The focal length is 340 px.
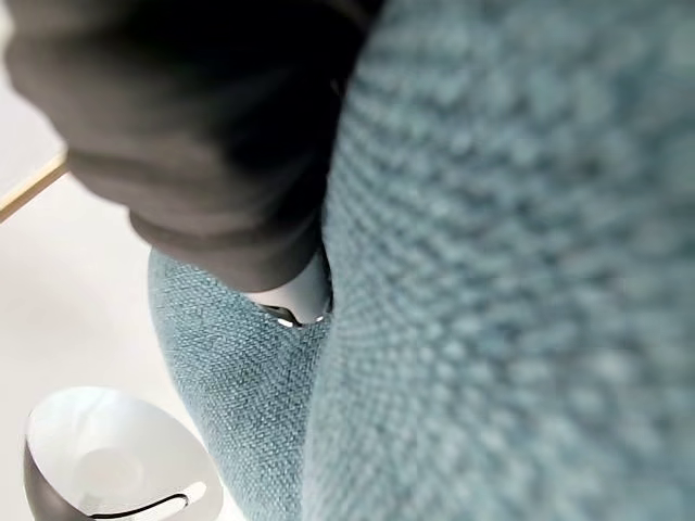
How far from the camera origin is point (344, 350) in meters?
0.086

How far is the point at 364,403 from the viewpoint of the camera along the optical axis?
7.5 centimetres

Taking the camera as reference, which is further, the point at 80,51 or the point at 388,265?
the point at 388,265

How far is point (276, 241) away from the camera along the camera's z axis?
0.249 ft

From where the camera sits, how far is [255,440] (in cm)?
12.1

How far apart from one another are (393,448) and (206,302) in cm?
9.2

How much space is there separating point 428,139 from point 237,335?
9.8cm

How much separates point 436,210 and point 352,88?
28 mm

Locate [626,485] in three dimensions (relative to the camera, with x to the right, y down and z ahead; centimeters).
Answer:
(3.2, 2.3, 3.7)

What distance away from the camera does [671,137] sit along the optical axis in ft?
0.121

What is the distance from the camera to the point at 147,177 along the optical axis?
2.15 inches

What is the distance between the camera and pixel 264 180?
0.199 feet

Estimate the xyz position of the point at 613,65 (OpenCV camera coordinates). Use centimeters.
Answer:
(3.3, -2.5, 3.9)

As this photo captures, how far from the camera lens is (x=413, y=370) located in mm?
61

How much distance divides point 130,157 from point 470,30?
5.2 cm

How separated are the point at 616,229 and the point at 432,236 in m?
0.023

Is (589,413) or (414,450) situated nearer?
(589,413)

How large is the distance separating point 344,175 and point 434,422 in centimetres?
4.8

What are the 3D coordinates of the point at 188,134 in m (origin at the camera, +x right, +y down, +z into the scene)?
(-0.020, -0.020, 0.049)

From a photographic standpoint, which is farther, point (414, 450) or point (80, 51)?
point (414, 450)

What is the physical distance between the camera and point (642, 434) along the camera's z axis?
36mm
